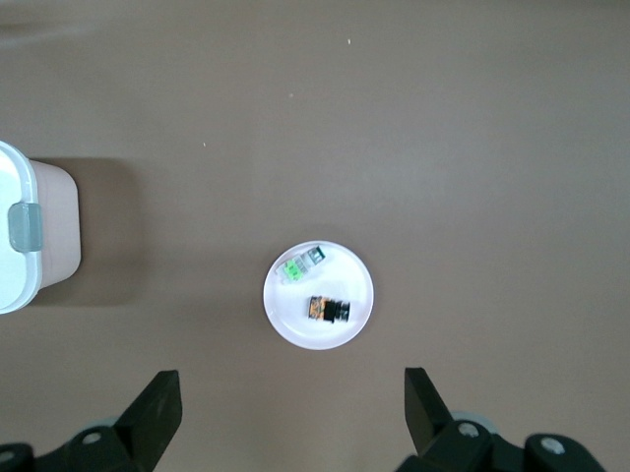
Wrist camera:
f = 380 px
Question: From this photo, how wide is the white plate at (x=342, y=277) (centimeters)?
Answer: 18.5 centimeters

Question: Give the depth of the white plate at (x=342, y=277) relative to the camera. (in centimeters)
Answer: 65.2 centimeters

